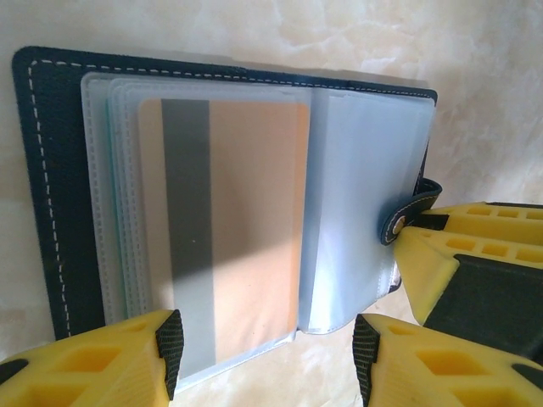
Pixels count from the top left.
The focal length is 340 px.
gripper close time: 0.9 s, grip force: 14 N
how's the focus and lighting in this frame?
It's a bit soft, with uneven light and a shadow across the lower part.
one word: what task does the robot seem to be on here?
Grasping
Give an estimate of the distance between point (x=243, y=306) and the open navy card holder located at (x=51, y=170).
approximately 7.0 centimeters
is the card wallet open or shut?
It's lying open.
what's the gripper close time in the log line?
The gripper close time is 0.9 s.
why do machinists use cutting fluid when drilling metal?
It cools and lubricates the cut, so the bit lasts longer and the finish is better.
